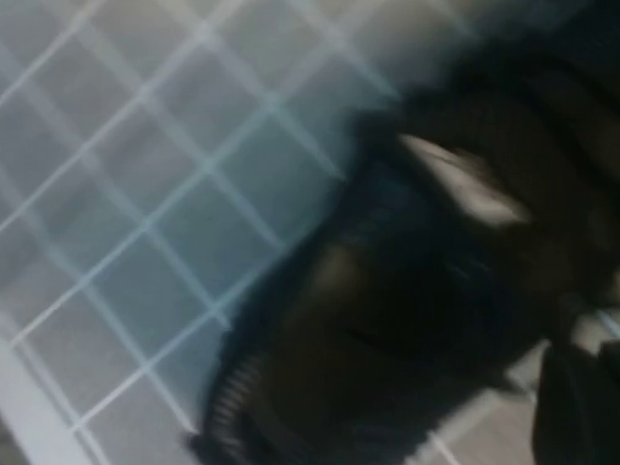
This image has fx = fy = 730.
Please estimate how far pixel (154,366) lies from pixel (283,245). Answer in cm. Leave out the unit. 7.6
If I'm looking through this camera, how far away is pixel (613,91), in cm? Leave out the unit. 23.5
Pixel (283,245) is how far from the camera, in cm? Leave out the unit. 30.8
